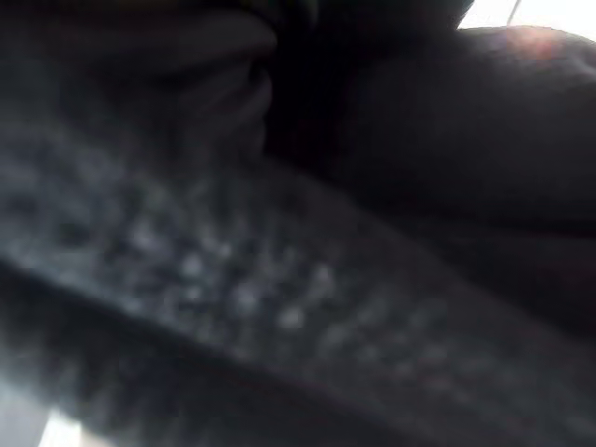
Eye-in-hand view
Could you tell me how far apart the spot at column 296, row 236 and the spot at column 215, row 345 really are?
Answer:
Best guess: 30 mm.
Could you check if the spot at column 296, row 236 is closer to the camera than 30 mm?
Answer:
No
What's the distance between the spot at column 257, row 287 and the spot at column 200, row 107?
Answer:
Just about 42 mm.
